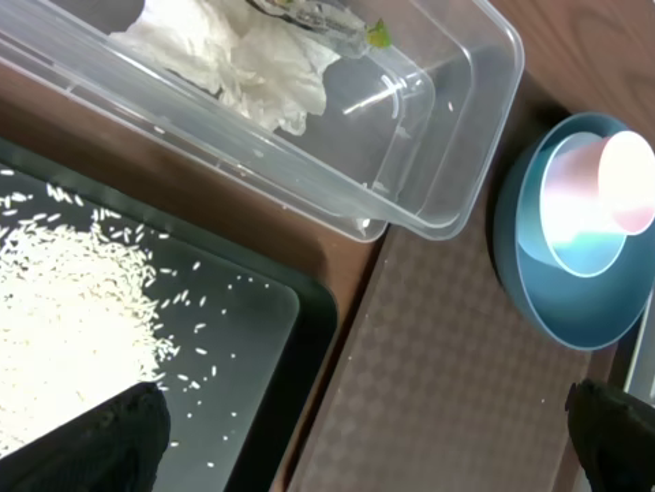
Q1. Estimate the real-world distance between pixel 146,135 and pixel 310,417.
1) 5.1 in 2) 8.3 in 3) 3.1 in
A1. 2

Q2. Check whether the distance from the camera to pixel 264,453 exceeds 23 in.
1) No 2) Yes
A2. 1

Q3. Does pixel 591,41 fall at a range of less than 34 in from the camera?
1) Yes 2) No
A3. 1

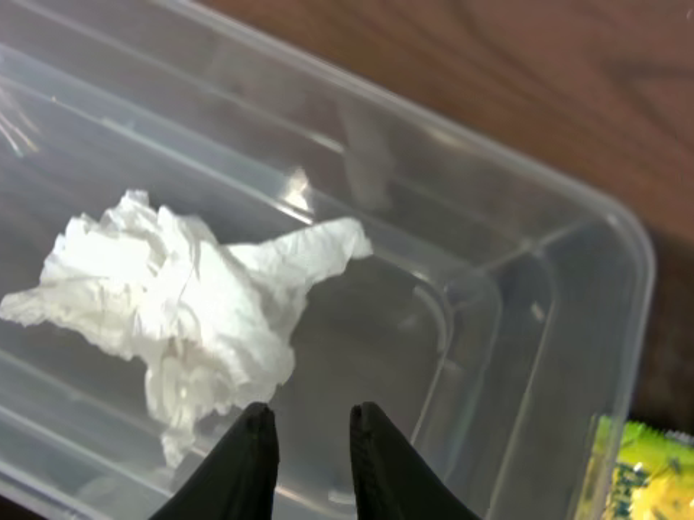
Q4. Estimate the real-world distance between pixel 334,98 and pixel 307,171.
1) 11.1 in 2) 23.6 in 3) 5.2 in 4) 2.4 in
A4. 4

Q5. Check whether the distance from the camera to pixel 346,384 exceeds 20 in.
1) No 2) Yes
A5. 1

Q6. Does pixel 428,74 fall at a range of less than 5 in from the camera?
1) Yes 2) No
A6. 2

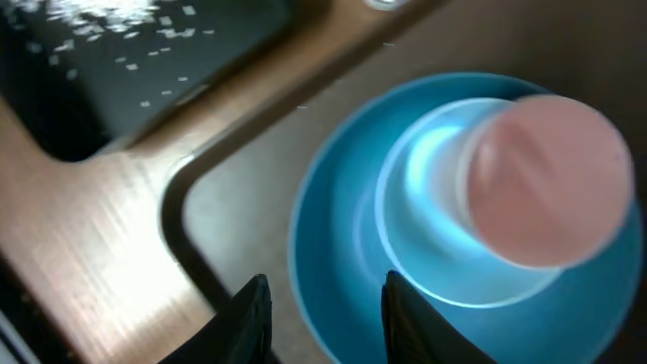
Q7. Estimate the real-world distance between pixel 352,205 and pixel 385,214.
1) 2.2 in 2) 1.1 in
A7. 2

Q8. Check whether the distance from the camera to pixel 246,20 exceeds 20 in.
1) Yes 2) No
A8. 2

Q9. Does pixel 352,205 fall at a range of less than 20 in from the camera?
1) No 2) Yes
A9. 2

